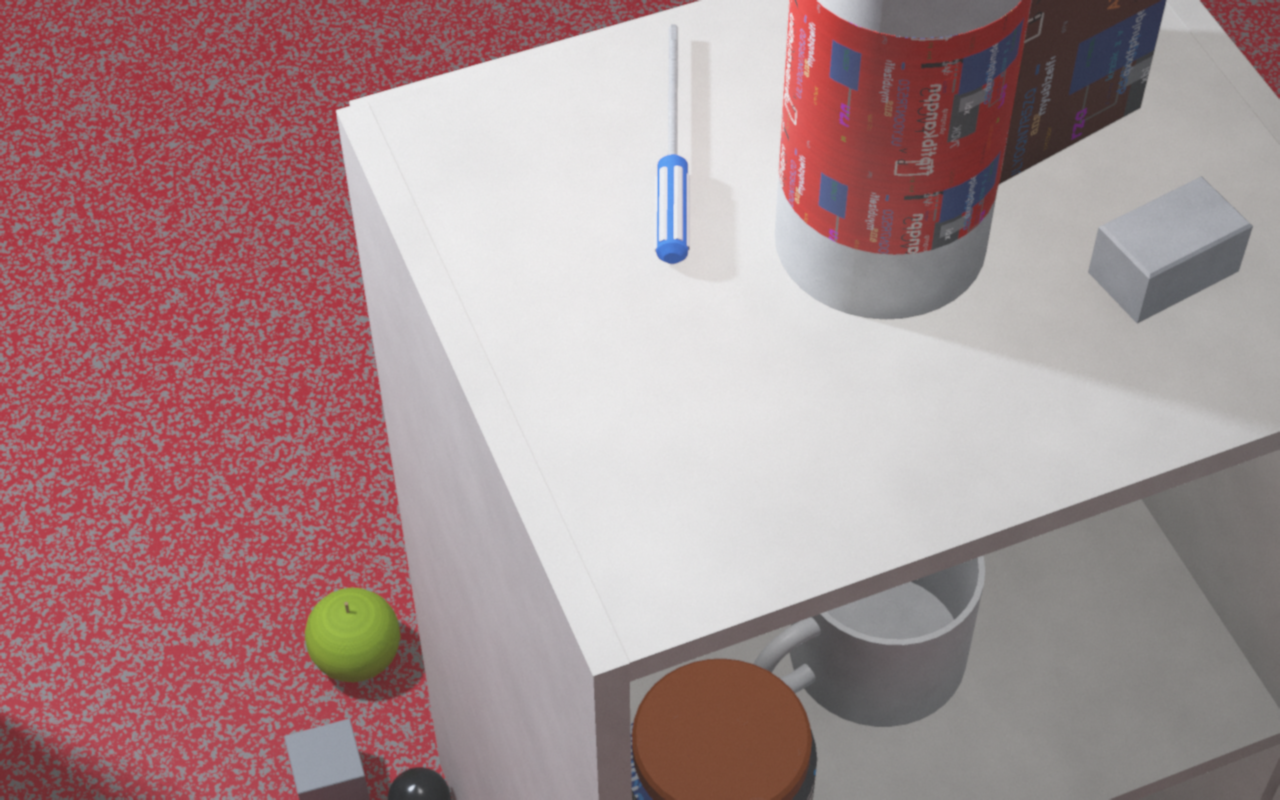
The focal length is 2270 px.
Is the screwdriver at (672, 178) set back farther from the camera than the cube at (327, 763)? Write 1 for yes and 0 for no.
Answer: 0
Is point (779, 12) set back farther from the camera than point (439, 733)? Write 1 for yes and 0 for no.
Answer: 0
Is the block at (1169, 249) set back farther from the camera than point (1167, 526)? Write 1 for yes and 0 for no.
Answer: 0
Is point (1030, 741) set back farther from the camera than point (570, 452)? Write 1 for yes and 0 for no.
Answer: 1
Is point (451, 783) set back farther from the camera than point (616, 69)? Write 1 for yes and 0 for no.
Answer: 1
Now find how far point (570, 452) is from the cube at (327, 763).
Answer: approx. 60.2 centimeters
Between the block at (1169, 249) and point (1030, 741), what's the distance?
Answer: approx. 32.5 centimeters
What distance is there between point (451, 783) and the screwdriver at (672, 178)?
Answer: approx. 60.4 centimeters
